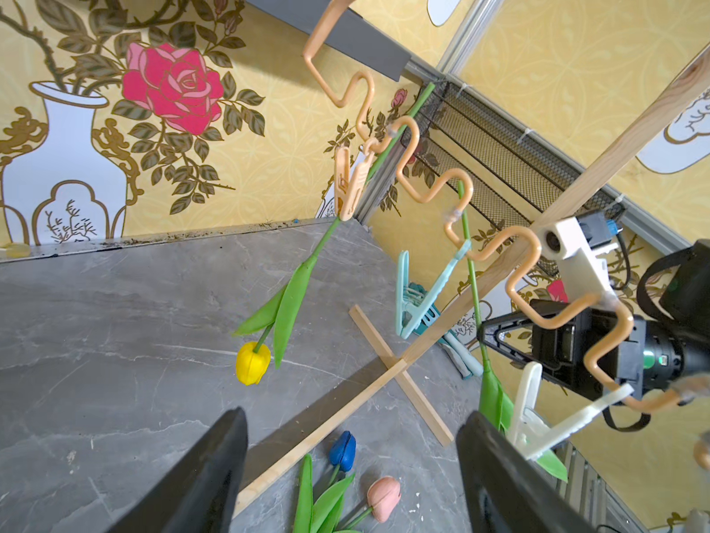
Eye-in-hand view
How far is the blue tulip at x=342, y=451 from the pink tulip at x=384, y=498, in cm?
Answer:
7.2 cm.
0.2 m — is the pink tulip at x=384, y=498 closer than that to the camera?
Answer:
No.
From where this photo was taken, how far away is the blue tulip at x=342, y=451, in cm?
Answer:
38.7 cm.
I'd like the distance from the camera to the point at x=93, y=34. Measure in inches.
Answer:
11.9 in.
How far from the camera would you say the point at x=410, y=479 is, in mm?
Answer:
444 mm.
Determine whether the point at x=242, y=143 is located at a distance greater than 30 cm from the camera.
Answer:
Yes.
